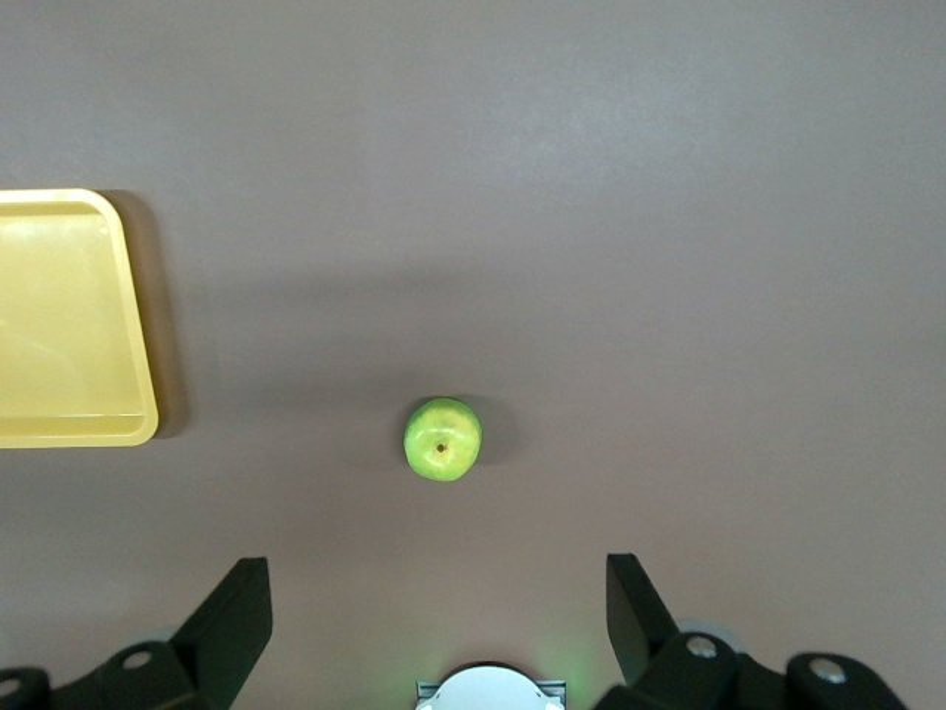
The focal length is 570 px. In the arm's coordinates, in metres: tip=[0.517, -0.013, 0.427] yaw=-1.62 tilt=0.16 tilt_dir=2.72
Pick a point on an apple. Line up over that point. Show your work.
Apple: pixel (442, 438)
Going straight down, the gripper lands at: (486, 303)
Offset right in the picture ≈ -0.040 m
Offset up in the picture ≈ -0.119 m
Picture right, in the arm's axes = (cos(yaw), sin(yaw)) = (cos(-1.62), sin(-1.62)) = (-0.049, -0.999)
Picture up, in the arm's axes = (-sin(yaw), cos(yaw)) = (0.999, -0.049)
Move = offset right × picture right + offset up × picture up = -0.040 × (-0.049, -0.999) + (-0.119) × (0.999, -0.049) = (-0.117, 0.046) m
Goal = tip + move = (0.517, -0.013) + (-0.117, 0.046) = (0.400, 0.033) m
Distance to move = √((-0.117)² + 0.046²) = 0.126 m
Lined up already (within 0.02 m)? 0.126 ≥ 0.02, so no
